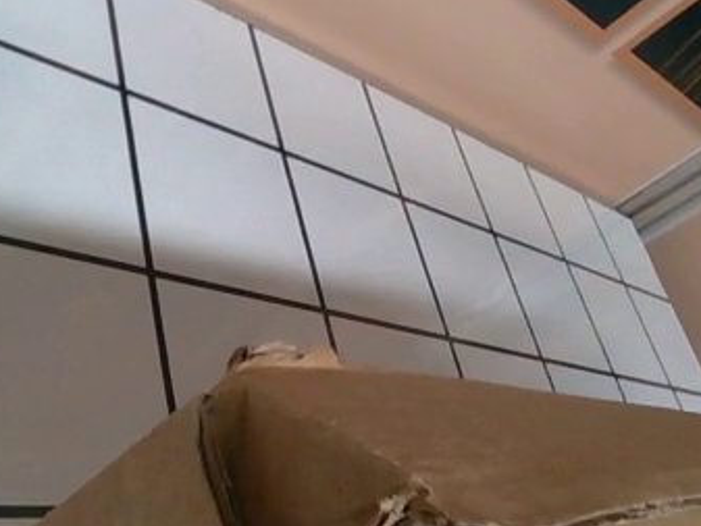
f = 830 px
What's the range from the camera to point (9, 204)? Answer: 30.1 centimetres
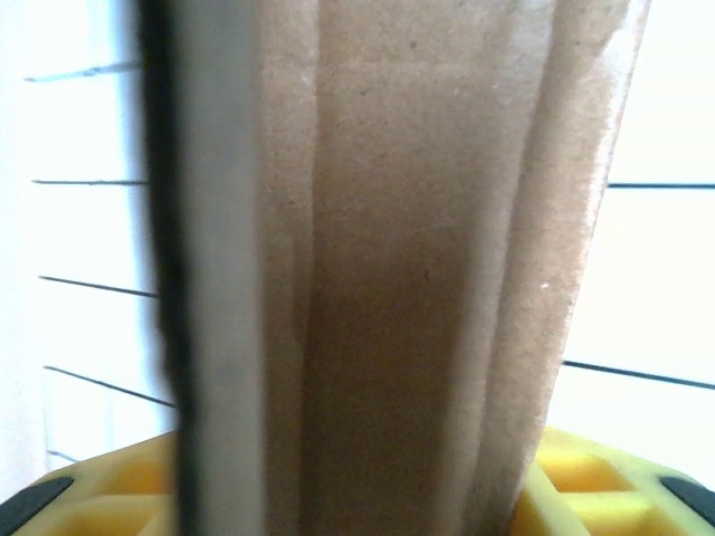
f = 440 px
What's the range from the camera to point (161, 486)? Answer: 7.3 centimetres
